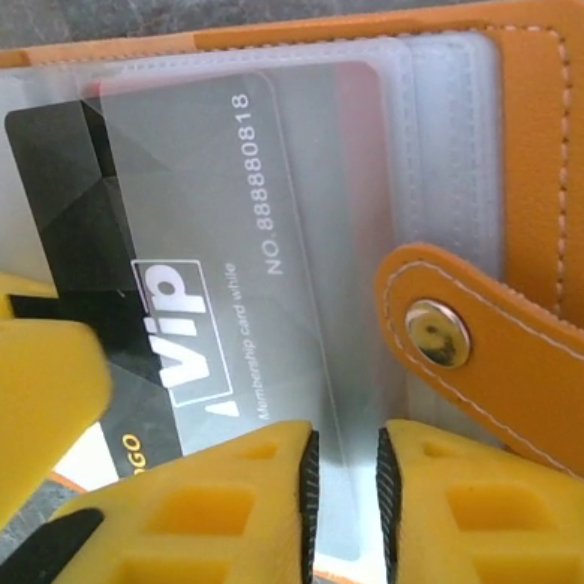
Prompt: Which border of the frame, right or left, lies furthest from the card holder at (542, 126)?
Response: left

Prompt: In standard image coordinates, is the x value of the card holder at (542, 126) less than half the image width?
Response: no

